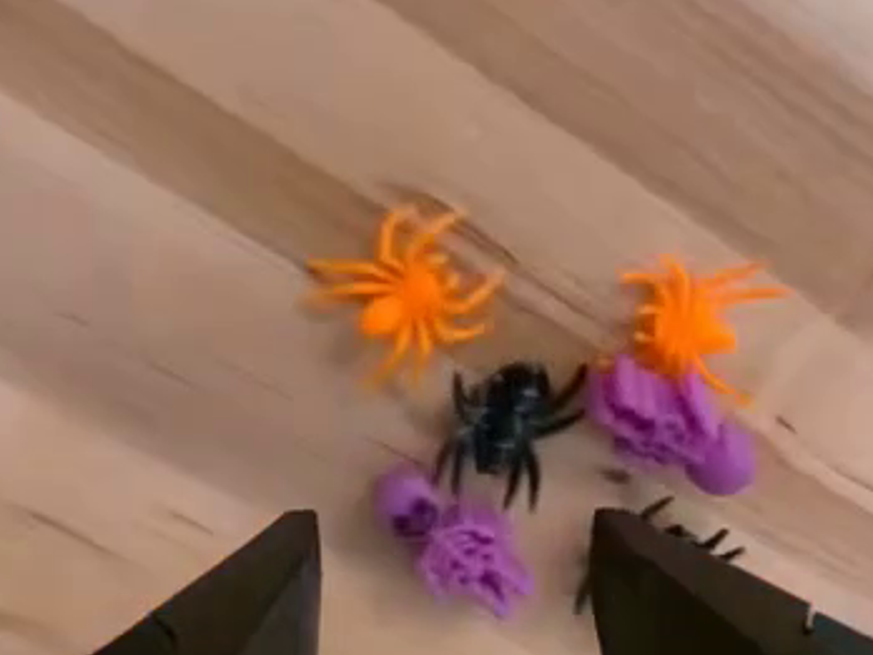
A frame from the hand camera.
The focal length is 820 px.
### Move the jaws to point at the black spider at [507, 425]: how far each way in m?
0.011 to the right and 0.001 up

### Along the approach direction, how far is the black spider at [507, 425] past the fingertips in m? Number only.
0.039

